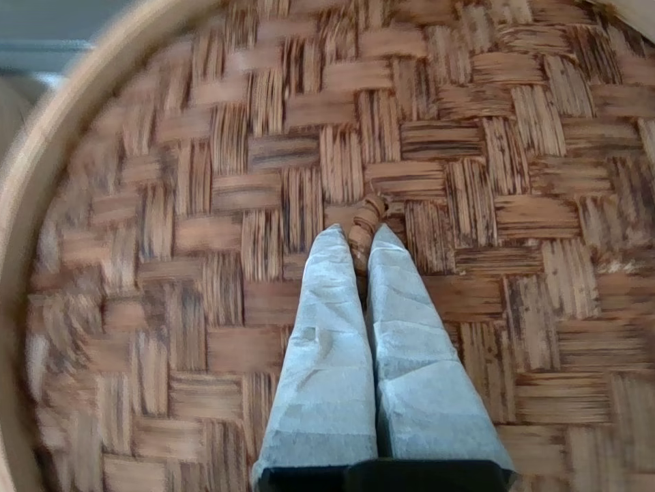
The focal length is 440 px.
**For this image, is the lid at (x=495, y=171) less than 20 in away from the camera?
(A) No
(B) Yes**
(B) Yes

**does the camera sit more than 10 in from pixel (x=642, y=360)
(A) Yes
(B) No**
(B) No

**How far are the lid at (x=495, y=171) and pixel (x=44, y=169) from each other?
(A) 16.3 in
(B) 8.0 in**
(B) 8.0 in

